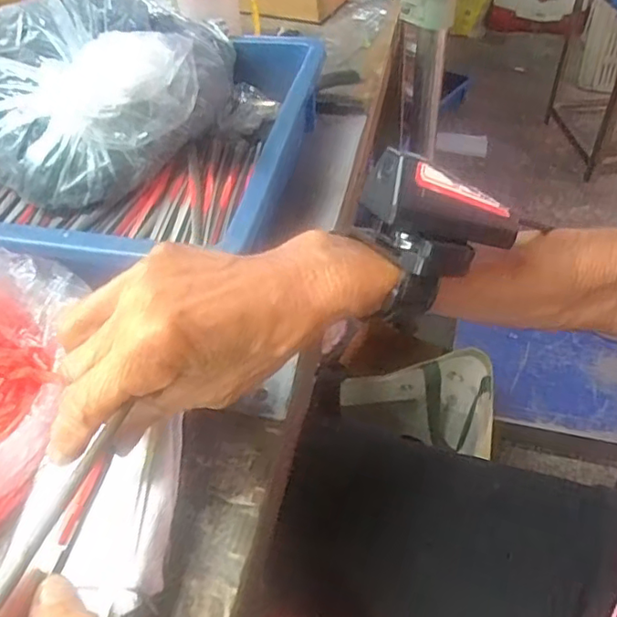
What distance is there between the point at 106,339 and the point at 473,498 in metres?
0.311

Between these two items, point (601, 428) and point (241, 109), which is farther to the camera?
point (601, 428)

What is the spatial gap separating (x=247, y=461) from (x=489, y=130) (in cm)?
160.9

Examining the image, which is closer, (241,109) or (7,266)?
(7,266)

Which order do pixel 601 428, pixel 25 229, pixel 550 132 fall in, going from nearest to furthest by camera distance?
pixel 25 229 → pixel 601 428 → pixel 550 132

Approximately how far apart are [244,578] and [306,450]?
0.172 metres

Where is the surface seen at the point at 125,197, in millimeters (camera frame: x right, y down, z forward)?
(-122, -76, 394)

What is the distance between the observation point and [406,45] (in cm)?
68.5

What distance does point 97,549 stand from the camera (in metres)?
0.272

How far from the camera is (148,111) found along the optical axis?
1.236 ft

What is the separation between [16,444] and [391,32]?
609mm

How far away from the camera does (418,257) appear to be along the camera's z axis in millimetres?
246

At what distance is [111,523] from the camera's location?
0.908ft

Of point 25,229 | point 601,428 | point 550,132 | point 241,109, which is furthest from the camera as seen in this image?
point 550,132

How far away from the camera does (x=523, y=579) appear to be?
0.400 m

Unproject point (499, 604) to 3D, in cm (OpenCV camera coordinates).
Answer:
(12.6, 19.1, 39.6)

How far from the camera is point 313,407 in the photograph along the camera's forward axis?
19.15 inches

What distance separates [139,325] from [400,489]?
11.72 inches

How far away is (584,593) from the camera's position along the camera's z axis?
377 millimetres

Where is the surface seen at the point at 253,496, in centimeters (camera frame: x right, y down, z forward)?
(-2.9, 9.9, 32.8)

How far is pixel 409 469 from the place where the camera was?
0.463 m

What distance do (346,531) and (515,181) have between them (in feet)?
4.225

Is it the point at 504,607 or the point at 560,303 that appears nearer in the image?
the point at 560,303
